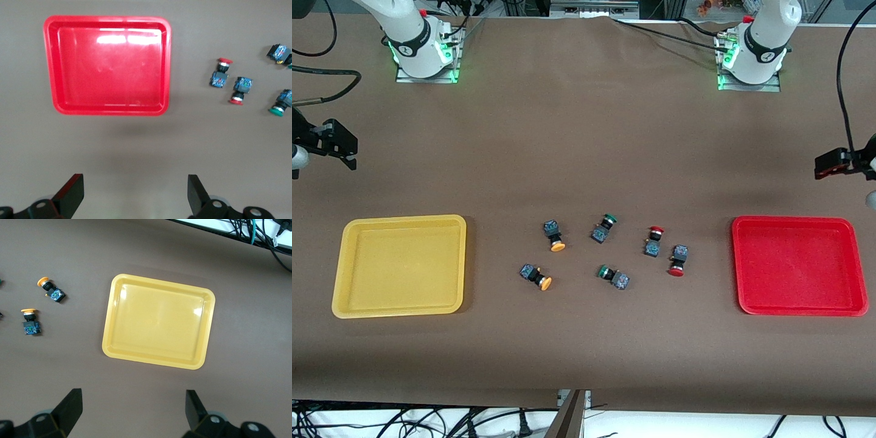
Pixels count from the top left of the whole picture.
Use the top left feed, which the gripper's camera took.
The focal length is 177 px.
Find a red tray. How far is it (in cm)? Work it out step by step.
Location: (107, 73)
Opposite edges: (48, 65), (170, 66)
Apparent span = sqrt((170 - 48)^2 + (66 - 65)^2) = 122 px
True span ≈ 32.9 cm
Distance = focal length * true span / apparent span = 177 * 32.9 / 122 = 47.7 cm
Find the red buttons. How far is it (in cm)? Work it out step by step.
Location: (220, 73)
Opposite edges: (215, 86), (227, 59)
Apparent span = sqrt((227 - 215)^2 + (86 - 59)^2) = 30 px
True span ≈ 7.9 cm
Distance = focal length * true span / apparent span = 177 * 7.9 / 30 = 46.6 cm
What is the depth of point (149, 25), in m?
0.46
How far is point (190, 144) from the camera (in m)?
0.57
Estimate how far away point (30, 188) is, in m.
0.61
